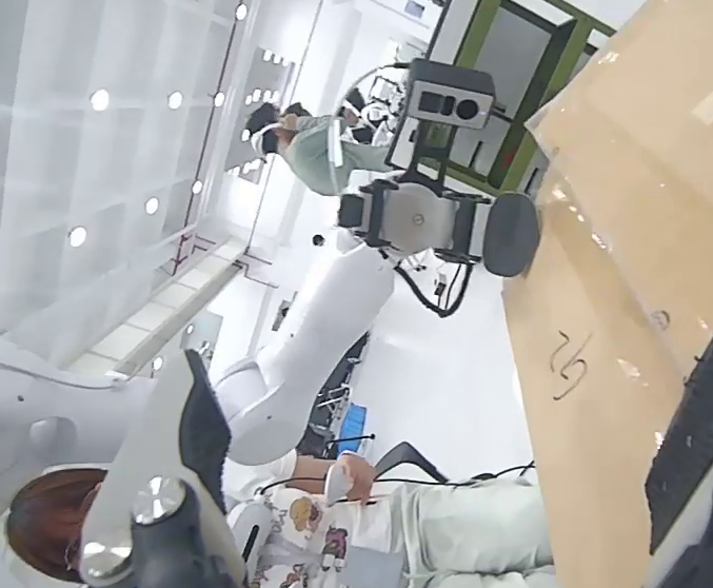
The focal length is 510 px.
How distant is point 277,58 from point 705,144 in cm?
751.1

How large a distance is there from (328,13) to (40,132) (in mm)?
3535

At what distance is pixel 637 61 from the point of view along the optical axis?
0.236m

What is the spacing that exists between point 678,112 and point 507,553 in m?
0.785

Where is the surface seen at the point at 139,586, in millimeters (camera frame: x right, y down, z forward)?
(-31, 41, 74)

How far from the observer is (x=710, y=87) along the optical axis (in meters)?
0.172

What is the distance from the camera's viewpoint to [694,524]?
2.46 inches

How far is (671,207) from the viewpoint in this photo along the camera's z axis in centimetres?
15.7

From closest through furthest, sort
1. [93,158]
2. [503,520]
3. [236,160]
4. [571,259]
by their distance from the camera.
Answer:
1. [571,259]
2. [503,520]
3. [93,158]
4. [236,160]

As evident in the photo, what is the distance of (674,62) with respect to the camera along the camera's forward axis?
0.204 metres

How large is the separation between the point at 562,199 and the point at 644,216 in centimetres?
16.9

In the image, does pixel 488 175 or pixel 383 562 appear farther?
pixel 488 175

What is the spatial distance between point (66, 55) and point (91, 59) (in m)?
0.268

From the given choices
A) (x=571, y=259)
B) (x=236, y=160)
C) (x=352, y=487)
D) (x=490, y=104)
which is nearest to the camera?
(x=571, y=259)

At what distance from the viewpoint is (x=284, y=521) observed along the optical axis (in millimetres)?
930

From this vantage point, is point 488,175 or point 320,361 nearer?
point 320,361

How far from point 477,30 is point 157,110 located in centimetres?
543.7

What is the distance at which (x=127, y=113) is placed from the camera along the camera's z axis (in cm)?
593.2

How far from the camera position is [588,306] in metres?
0.248

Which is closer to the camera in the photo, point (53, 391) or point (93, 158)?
point (53, 391)

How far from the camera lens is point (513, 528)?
2.550ft

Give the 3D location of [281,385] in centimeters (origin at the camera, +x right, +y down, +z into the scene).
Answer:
(-8.7, 10.6, 60.1)

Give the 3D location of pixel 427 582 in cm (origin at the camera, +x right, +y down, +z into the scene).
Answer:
(11.5, 51.8, 86.1)
